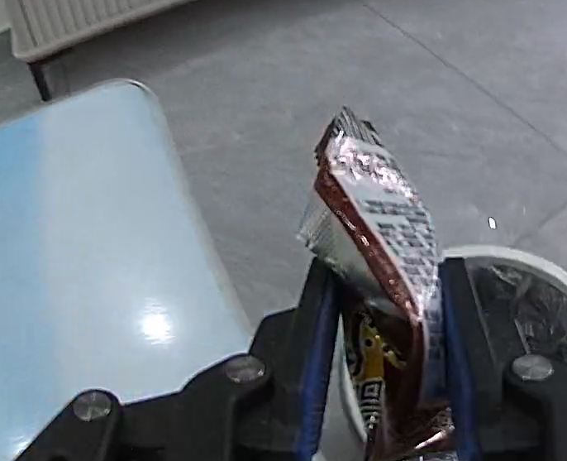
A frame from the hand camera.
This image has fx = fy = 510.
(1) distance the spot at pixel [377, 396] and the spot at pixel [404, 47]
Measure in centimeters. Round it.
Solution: The distance is about 112 cm.
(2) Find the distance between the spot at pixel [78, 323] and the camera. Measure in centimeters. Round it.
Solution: It's about 24 cm away.
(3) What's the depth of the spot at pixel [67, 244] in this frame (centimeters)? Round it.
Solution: 26 cm.
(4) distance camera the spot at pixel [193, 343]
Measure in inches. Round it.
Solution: About 9 in.
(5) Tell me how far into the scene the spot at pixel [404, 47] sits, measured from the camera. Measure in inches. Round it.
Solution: It's about 43 in away.
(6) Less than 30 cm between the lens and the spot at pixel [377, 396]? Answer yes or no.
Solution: Yes
